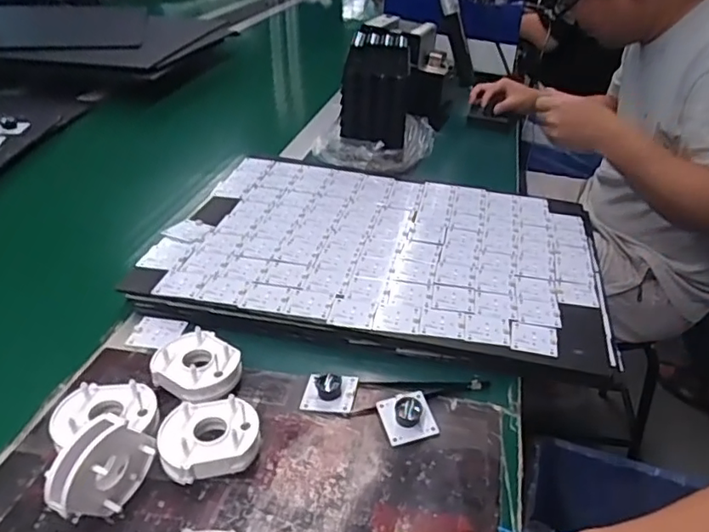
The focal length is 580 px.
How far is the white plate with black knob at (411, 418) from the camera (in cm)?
48.7
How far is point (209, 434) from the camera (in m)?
0.422
